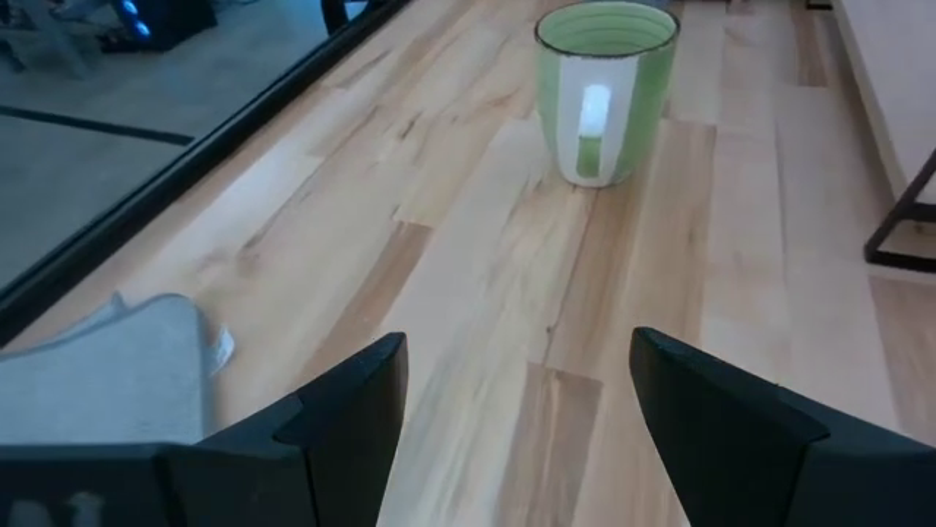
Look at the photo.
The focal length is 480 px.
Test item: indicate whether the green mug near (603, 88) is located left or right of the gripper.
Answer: right
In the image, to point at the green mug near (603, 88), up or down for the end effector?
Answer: up
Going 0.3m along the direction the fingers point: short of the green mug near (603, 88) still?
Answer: No
